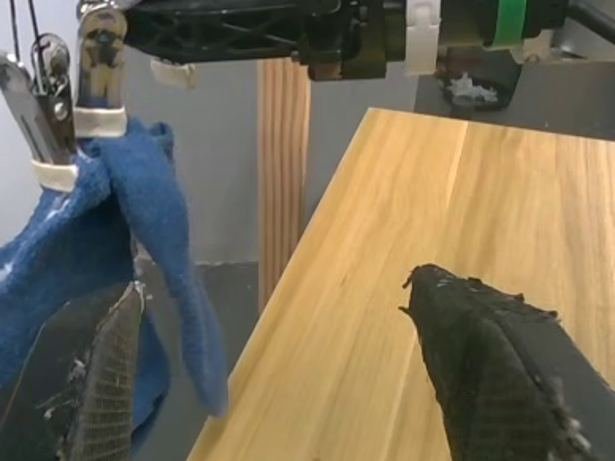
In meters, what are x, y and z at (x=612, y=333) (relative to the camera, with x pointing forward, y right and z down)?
(0.403, 0.186, 0.064)

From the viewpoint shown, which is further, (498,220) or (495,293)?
(498,220)

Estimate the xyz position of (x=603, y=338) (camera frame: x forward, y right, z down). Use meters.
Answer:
(0.400, 0.179, 0.066)

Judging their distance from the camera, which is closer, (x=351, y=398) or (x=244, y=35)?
(x=244, y=35)

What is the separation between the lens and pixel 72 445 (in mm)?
60

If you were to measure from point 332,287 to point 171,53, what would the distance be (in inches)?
10.37

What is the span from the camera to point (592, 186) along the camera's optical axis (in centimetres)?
52.7

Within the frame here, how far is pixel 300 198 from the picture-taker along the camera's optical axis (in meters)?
0.580

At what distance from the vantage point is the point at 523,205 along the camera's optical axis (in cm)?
50.5

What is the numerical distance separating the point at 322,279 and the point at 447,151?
0.656 ft

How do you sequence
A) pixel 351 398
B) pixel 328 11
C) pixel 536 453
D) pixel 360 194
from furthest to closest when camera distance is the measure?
pixel 360 194 > pixel 351 398 > pixel 328 11 > pixel 536 453

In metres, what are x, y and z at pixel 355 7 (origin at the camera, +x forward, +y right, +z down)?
(0.198, 0.014, -0.069)

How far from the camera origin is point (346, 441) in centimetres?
34.3

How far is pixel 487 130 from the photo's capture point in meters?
0.599

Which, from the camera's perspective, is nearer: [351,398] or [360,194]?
[351,398]

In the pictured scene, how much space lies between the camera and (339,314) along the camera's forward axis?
0.417 metres

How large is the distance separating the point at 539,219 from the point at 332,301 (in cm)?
17.9

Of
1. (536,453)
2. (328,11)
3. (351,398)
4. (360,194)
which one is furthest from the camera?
(360,194)

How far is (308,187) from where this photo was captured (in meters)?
0.581

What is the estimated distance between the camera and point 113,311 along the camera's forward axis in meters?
0.080

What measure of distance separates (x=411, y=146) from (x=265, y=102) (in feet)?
0.460

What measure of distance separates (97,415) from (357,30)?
16.2 cm
